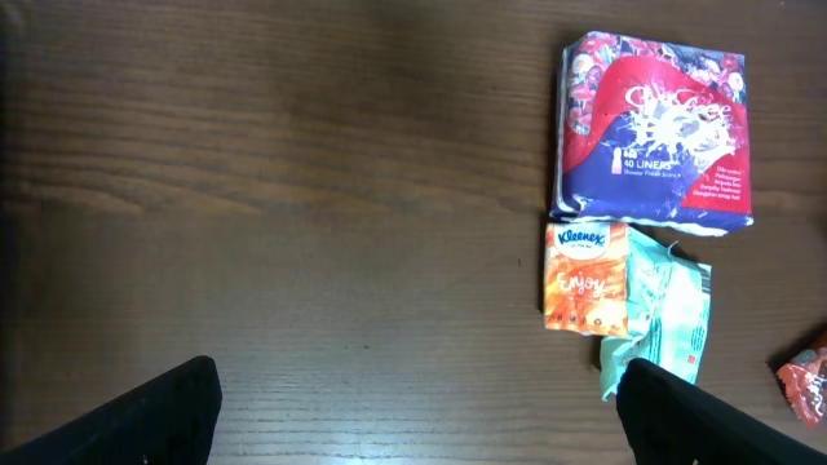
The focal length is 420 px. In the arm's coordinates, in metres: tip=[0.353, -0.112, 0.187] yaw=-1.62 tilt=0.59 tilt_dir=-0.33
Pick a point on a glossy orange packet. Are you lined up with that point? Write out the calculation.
Glossy orange packet: pixel (587, 246)
Where the gripper would land: (363, 314)
Offset right in the image ≈ 0.146 m
Offset up in the image ≈ 0.047 m
Image right, in the arm's axes = (cos(yaw), sin(yaw)) = (cos(-1.62), sin(-1.62)) = (-0.049, -0.999)
Image up, in the arm's axes = (-sin(yaw), cos(yaw)) = (0.999, -0.049)
Move = offset right · image right + offset up · image up = 0.146 · (-0.049, -0.999) + 0.047 · (0.999, -0.049) = (0.040, -0.148) m
New position = tip + move = (0.353, -0.112) + (0.040, -0.148) = (0.393, -0.260) m
Distance to move = √(0.040² + (-0.148)²) = 0.153 m
Lined up (within 0.02 m)? 0.153 ≥ 0.02, so no
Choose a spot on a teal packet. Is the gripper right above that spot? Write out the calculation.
Teal packet: pixel (669, 282)
Where the gripper would land: (363, 314)
Offset right in the image ≈ 0.206 m
Offset up in the image ≈ 0.023 m
Image right, in the arm's axes = (cos(yaw), sin(yaw)) = (cos(-1.62), sin(-1.62)) = (-0.049, -0.999)
Image up, in the arm's axes = (-sin(yaw), cos(yaw)) = (0.999, -0.049)
Move = offset right · image right + offset up · image up = 0.206 · (-0.049, -0.999) + 0.023 · (0.999, -0.049) = (0.013, -0.207) m
New position = tip + move = (0.353, -0.112) + (0.013, -0.207) = (0.366, -0.319) m
Distance to move = √(0.013² + (-0.207)²) = 0.207 m
Lined up (within 0.02 m)? 0.207 ≥ 0.02, so no
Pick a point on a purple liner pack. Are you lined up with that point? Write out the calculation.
Purple liner pack: pixel (653, 133)
Where the gripper would land: (363, 314)
Offset right in the image ≈ 0.175 m
Offset up in the image ≈ 0.117 m
Image right, in the arm's axes = (cos(yaw), sin(yaw)) = (cos(-1.62), sin(-1.62)) = (-0.049, -0.999)
Image up, in the arm's axes = (-sin(yaw), cos(yaw)) = (0.999, -0.049)
Move = offset right · image right + offset up · image up = 0.175 · (-0.049, -0.999) + 0.117 · (0.999, -0.049) = (0.108, -0.181) m
New position = tip + move = (0.353, -0.112) + (0.108, -0.181) = (0.461, -0.293) m
Distance to move = √(0.108² + (-0.181)²) = 0.211 m
Lined up (within 0.02 m)? 0.211 ≥ 0.02, so no
